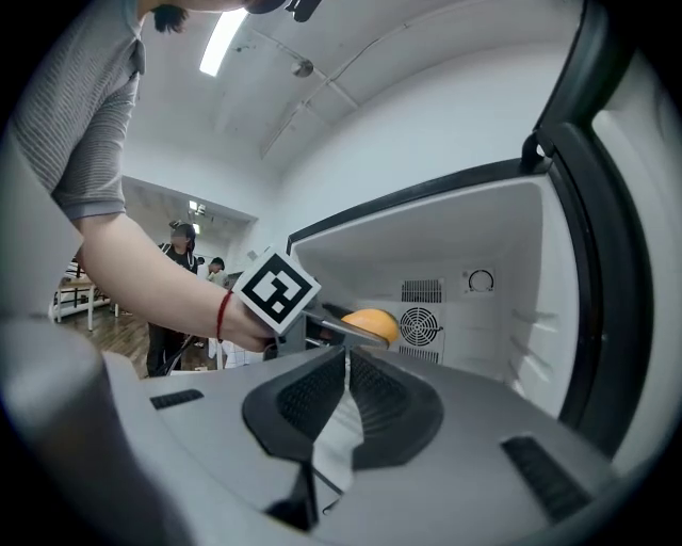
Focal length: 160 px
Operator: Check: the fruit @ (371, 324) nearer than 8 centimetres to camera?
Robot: no
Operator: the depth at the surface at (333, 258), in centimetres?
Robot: ~34.9 centimetres
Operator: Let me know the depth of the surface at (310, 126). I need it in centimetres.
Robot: ~160.7 centimetres
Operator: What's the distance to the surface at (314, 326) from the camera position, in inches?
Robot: ~6.8 inches
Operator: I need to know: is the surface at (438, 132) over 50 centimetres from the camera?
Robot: yes
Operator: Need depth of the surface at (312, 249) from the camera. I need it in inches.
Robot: ~12.2 inches
